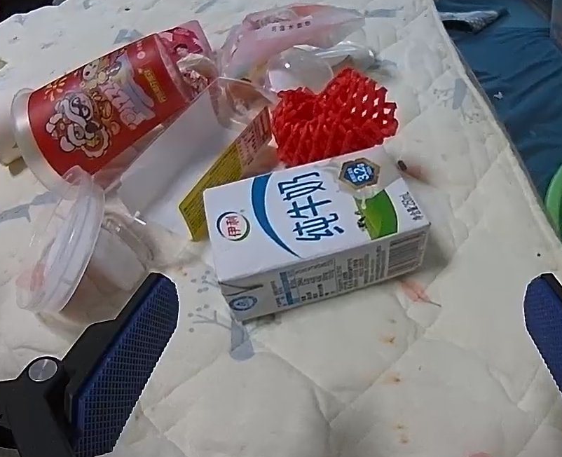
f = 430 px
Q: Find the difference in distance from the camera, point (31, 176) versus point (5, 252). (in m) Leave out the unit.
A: 0.052
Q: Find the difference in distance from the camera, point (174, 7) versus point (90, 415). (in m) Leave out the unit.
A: 0.453
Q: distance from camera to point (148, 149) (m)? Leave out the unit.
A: 0.274
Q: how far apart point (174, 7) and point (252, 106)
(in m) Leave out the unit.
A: 0.328
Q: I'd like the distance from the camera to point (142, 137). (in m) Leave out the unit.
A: 0.275
